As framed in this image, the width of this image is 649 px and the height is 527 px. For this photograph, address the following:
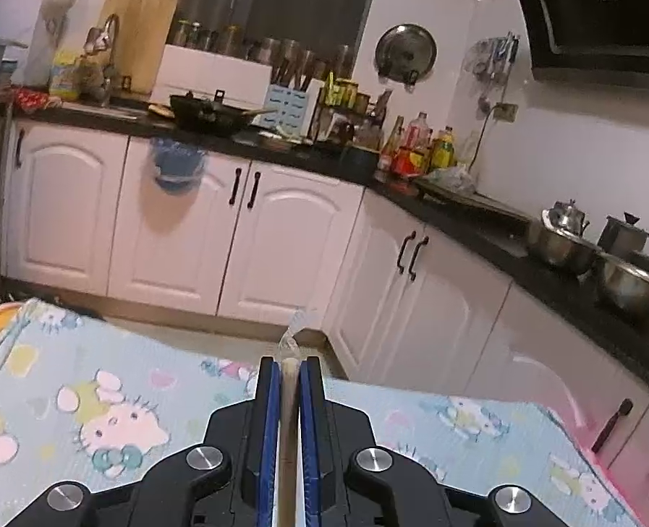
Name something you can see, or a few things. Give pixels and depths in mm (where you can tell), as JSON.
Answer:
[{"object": "clear wrapper", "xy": [288, 341]}, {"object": "black counter", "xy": [512, 255], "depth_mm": 822}]

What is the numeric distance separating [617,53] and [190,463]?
1488mm

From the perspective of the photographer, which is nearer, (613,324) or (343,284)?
(613,324)

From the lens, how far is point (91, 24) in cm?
153.8

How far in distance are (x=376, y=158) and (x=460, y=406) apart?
1.445 m

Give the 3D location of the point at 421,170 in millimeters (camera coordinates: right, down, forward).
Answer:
(399, -376, 1771)

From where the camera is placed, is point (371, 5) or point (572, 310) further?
point (371, 5)

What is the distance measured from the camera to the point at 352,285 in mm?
1547

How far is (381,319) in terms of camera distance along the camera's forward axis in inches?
51.84

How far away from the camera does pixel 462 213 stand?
1115 millimetres

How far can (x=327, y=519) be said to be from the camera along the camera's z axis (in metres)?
0.066

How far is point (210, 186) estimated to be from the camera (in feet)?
4.621

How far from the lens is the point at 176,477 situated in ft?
0.221

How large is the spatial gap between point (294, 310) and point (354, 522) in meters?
1.617

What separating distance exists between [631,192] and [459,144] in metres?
0.955

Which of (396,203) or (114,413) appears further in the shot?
(396,203)

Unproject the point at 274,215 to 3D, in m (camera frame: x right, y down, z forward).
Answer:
(-0.168, -0.165, 1.504)

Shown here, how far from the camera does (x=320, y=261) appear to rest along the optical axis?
63.38 inches
